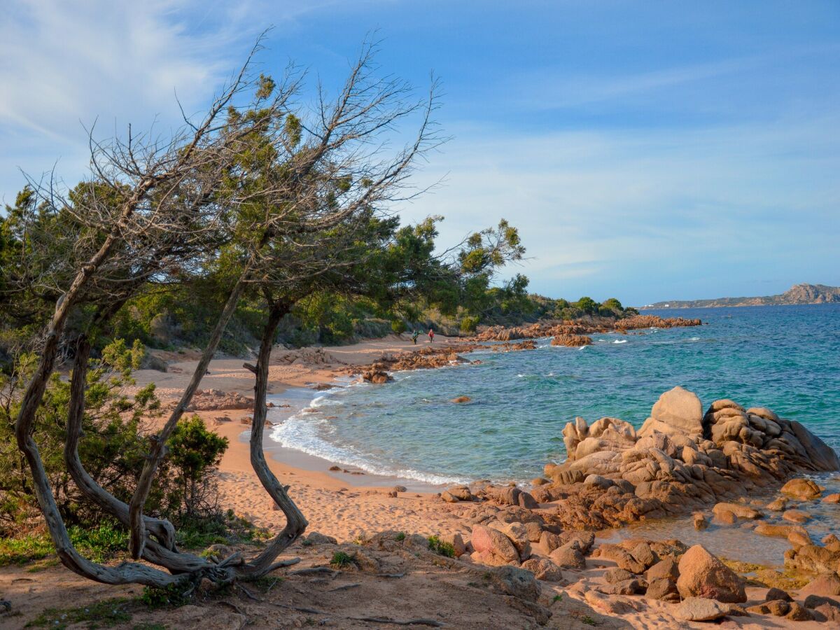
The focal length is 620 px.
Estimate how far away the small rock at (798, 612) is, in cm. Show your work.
Endpoints: (785, 616), (813, 616)
Actual span ≈ 37.8 cm
Apparent span = 813 - 785 = 28 px
Depth = focal length · actual span / apparent span = 620 · 37.8 / 28 = 837.0 cm
